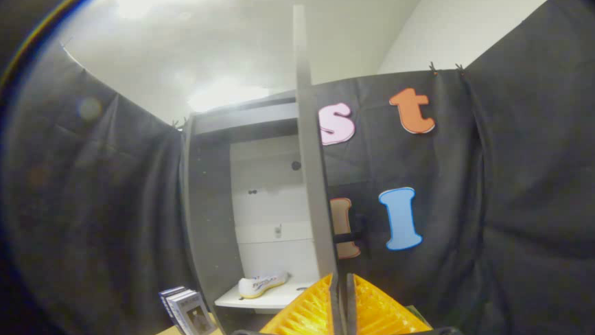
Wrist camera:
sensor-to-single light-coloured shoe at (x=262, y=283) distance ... 58 centimeters
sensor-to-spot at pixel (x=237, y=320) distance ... 58 centimeters
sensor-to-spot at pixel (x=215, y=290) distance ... 54 centimeters
